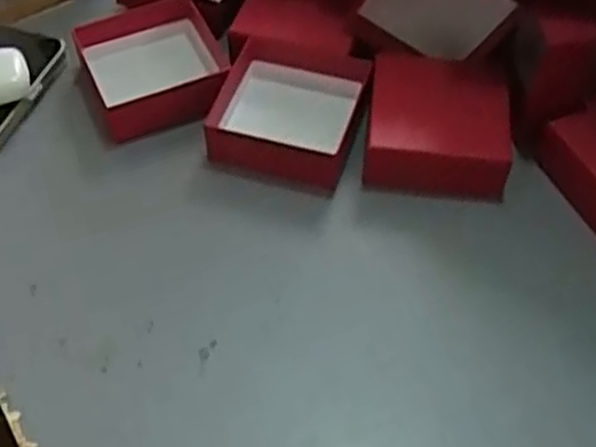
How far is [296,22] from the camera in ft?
1.807

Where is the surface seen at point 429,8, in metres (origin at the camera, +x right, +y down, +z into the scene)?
(0.097, -0.159, 0.588)

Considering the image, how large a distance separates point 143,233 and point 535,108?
0.254 meters

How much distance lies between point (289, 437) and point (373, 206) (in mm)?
153

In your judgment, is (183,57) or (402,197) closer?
(402,197)

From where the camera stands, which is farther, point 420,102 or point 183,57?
point 183,57

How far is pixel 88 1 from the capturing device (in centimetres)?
64.0

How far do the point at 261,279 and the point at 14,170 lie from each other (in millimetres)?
187

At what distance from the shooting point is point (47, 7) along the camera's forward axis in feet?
2.074

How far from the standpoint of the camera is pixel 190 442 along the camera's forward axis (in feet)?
1.600

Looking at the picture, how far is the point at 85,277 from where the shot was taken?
0.471 meters

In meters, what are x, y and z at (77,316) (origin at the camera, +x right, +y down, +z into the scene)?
(-0.128, 0.054, 0.458)

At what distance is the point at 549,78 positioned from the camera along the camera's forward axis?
47.8 cm

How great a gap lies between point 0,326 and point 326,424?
0.666ft

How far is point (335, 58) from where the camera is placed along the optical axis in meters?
0.546

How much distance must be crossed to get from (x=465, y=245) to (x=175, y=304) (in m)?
0.179

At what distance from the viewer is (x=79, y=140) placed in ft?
1.767

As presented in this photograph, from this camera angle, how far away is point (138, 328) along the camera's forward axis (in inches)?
17.96

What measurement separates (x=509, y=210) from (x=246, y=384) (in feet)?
0.642

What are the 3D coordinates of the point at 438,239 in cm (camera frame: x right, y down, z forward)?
(8.6, 1.0, 48.8)

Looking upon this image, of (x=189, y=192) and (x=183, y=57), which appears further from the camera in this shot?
(x=183, y=57)
